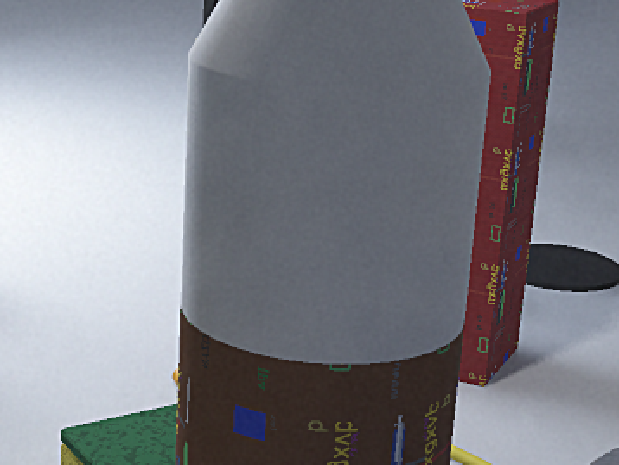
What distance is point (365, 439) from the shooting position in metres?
0.38

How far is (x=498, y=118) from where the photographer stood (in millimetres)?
691

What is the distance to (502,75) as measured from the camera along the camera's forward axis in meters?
0.68

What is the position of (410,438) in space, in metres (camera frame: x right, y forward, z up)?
(0.030, 0.383, -0.060)

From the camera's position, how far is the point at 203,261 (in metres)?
0.38

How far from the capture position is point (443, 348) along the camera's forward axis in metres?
0.38

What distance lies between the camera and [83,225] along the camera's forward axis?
3.178 feet

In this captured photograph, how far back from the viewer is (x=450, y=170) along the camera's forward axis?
362 mm

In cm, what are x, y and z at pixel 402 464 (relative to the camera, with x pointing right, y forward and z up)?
(2.7, 38.3, -6.8)

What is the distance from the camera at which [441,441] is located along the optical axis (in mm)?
397

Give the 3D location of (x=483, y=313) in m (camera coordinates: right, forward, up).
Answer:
(0.096, 0.723, -0.045)

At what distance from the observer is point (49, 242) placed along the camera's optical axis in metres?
0.93
